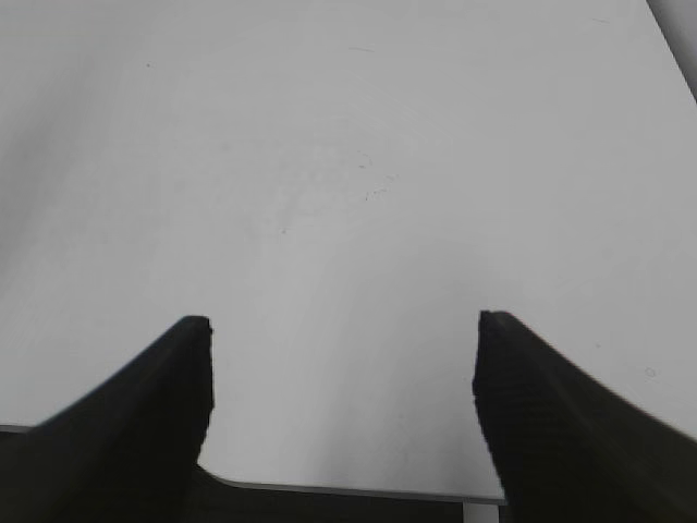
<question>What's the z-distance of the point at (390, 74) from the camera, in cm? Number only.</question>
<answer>54.1</answer>
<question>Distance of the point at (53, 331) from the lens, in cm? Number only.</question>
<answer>37.3</answer>
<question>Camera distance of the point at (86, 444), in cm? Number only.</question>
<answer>7.2</answer>
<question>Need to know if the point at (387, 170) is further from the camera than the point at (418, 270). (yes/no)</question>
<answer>yes</answer>
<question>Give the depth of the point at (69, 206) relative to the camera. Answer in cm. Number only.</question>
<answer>44.2</answer>
